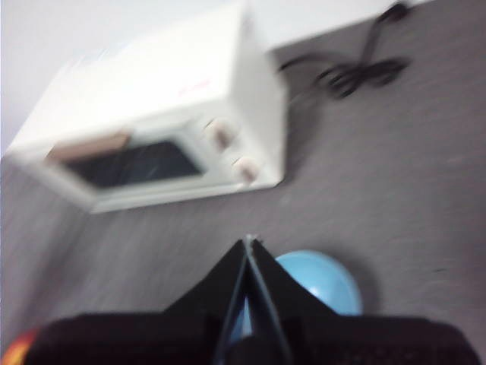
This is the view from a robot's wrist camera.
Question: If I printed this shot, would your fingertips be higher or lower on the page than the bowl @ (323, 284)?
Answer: higher

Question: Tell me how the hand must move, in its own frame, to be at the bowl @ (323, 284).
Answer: right 8.5 centimetres, down 17.7 centimetres and forward 20.6 centimetres

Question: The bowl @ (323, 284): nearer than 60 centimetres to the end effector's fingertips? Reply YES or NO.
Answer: YES

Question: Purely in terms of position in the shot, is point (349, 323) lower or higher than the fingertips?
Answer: lower

